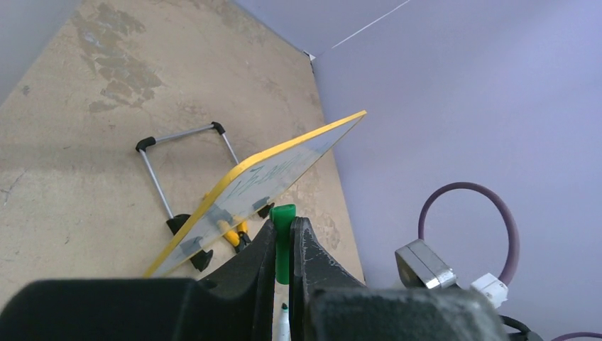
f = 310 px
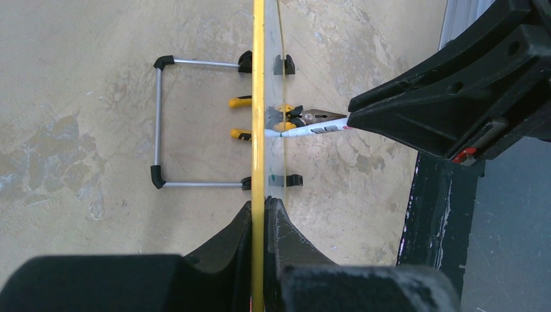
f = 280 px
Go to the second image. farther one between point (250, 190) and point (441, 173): Point (441, 173).
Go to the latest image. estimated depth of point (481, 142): 19 cm.
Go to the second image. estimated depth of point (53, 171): 28 cm.
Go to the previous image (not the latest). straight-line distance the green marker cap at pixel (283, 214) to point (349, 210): 71 cm.
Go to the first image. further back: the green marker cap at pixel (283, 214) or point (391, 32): Point (391, 32).
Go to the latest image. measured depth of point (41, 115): 29 cm.
